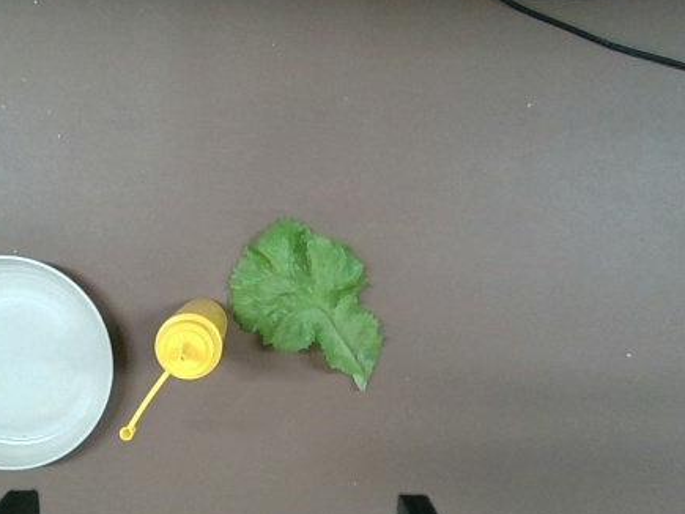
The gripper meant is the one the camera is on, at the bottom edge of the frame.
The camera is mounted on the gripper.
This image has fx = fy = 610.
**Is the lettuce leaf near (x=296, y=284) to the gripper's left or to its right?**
right

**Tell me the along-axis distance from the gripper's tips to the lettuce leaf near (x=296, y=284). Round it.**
40 centimeters

